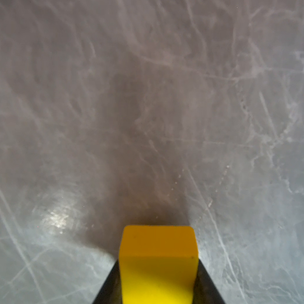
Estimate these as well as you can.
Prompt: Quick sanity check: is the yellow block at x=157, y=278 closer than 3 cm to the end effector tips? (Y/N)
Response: Y.

